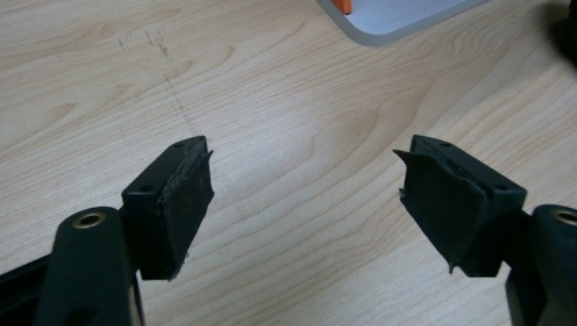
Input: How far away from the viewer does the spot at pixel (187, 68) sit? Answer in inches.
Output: 8.5 inches
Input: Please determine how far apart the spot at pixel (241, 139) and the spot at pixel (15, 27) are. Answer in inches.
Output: 7.8 inches
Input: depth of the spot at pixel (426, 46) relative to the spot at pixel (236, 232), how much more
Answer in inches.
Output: 2.8 inches
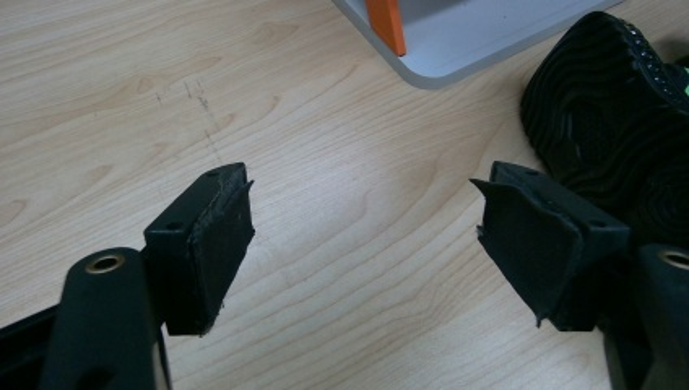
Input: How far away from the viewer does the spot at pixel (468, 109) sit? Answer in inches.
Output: 9.7 inches
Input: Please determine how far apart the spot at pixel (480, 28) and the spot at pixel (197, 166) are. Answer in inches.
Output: 9.2 inches
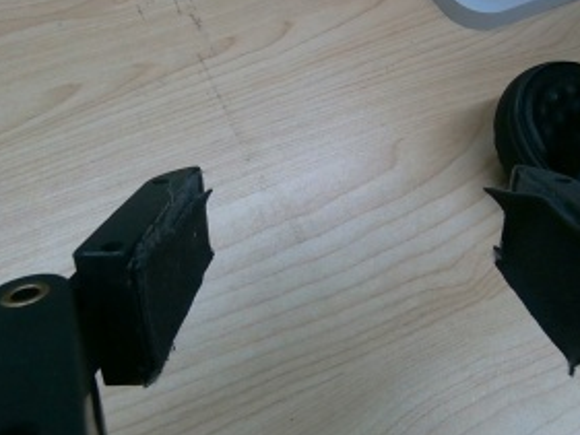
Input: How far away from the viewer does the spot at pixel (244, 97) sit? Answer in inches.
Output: 9.0 inches
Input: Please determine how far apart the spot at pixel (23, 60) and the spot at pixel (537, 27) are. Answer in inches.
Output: 11.3 inches
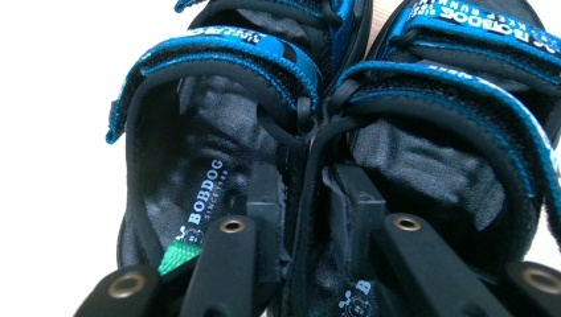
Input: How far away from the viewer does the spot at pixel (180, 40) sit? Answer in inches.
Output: 3.5 inches
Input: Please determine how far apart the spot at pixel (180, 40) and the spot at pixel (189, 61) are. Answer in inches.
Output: 0.5 inches
